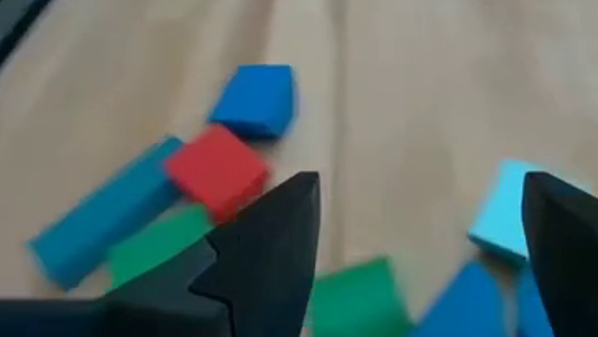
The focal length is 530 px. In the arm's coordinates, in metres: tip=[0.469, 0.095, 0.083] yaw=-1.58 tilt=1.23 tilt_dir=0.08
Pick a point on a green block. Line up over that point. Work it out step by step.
Green block: at (355, 293)
Where the gripper would land: (460, 326)
Offset right in the picture ≈ -0.032 m
Offset up in the picture ≈ 0.020 m
Picture right, in the arm's axes = (cos(yaw), sin(yaw)) = (cos(-1.58), sin(-1.58)) = (-0.009, -1.000)
Picture up, in the arm's axes = (-sin(yaw), cos(yaw)) = (1.000, -0.009)
Move = offset right · picture right + offset up · picture up = -0.032 · (-0.009, -1.000) + 0.020 · (1.000, -0.009) = (0.020, 0.032) m
New position = tip + move = (0.469, 0.095) + (0.020, 0.032) = (0.489, 0.127) m
Distance to move = √(0.020² + 0.032²) = 0.038 m
Already lined up (within 0.02 m)? 0.038 ≥ 0.02, so no
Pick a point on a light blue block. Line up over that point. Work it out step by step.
Light blue block: at (503, 211)
Where the gripper would land: (460, 326)
Offset right in the picture ≈ 0.020 m
Offset up in the picture ≈ 0.044 m
Picture right, in the arm's axes = (cos(yaw), sin(yaw)) = (cos(-1.58), sin(-1.58)) = (-0.009, -1.000)
Picture up, in the arm's axes = (-sin(yaw), cos(yaw)) = (1.000, -0.009)
Move = offset right · picture right + offset up · picture up = 0.020 · (-0.009, -1.000) + 0.044 · (1.000, -0.009) = (0.044, -0.020) m
New position = tip + move = (0.469, 0.095) + (0.044, -0.020) = (0.513, 0.075) m
Distance to move = √(0.044² + (-0.020)²) = 0.048 m
Already lined up (within 0.02 m)? 0.048 ≥ 0.02, so no
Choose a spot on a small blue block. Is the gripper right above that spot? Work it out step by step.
Small blue block: at (253, 97)
Where the gripper would land: (460, 326)
Offset right in the picture ≈ -0.079 m
Offset up in the picture ≈ 0.115 m
Picture right, in the arm's axes = (cos(yaw), sin(yaw)) = (cos(-1.58), sin(-1.58)) = (-0.009, -1.000)
Picture up, in the arm's axes = (-sin(yaw), cos(yaw)) = (1.000, -0.009)
Move = offset right · picture right + offset up · picture up = -0.079 · (-0.009, -1.000) + 0.115 · (1.000, -0.009) = (0.116, 0.078) m
New position = tip + move = (0.469, 0.095) + (0.116, 0.078) = (0.585, 0.173) m
Distance to move = √(0.116² + 0.078²) = 0.140 m
Lined up (within 0.02 m)? 0.140 ≥ 0.02, so no
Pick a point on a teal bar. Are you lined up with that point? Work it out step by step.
Teal bar: at (102, 217)
Where the gripper would land: (460, 326)
Offset right in the picture ≈ -0.139 m
Offset up in the picture ≈ 0.063 m
Picture right, in the arm's axes = (cos(yaw), sin(yaw)) = (cos(-1.58), sin(-1.58)) = (-0.009, -1.000)
Picture up, in the arm's axes = (-sin(yaw), cos(yaw)) = (1.000, -0.009)
Move = offset right · picture right + offset up · picture up = -0.139 · (-0.009, -1.000) + 0.063 · (1.000, -0.009) = (0.064, 0.138) m
New position = tip + move = (0.469, 0.095) + (0.064, 0.138) = (0.533, 0.233) m
Distance to move = √(0.064² + 0.138²) = 0.152 m
Lined up (within 0.02 m)? 0.152 ≥ 0.02, so no
